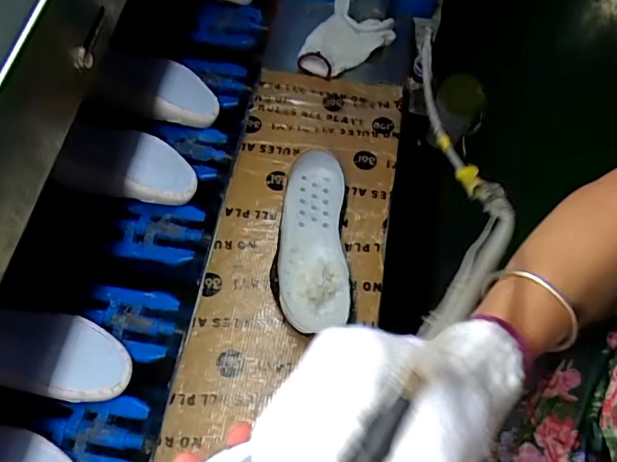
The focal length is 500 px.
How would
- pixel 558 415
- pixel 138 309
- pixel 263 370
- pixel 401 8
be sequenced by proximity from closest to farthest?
pixel 558 415 → pixel 263 370 → pixel 138 309 → pixel 401 8

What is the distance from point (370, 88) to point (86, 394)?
0.557 meters

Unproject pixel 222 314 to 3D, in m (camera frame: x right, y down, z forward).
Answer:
(-0.107, 0.104, 0.630)

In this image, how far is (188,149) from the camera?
0.755m

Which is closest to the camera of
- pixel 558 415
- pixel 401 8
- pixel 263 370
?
pixel 558 415

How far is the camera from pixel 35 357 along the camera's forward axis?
57.2cm

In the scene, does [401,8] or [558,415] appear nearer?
[558,415]

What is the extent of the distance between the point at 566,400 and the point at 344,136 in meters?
0.482

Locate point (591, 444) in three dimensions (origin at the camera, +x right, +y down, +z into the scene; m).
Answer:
(0.177, 0.134, 0.311)

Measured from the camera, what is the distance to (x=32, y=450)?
558 mm

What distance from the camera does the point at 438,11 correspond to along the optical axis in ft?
2.553

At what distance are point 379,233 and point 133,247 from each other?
341 mm

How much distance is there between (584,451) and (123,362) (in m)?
0.515

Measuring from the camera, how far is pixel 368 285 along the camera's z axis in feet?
2.146

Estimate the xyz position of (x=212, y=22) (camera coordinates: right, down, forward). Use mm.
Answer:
(-155, -336, 825)

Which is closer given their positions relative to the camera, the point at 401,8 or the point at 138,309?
the point at 138,309

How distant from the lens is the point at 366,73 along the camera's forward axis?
2.494 ft

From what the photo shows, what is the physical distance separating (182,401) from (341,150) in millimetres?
393

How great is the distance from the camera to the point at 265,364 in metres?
0.606

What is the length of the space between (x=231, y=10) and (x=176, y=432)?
24.89 inches

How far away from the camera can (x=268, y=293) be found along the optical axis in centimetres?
64.7

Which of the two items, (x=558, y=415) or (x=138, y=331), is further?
(x=138, y=331)

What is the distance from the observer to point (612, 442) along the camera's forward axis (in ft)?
0.787
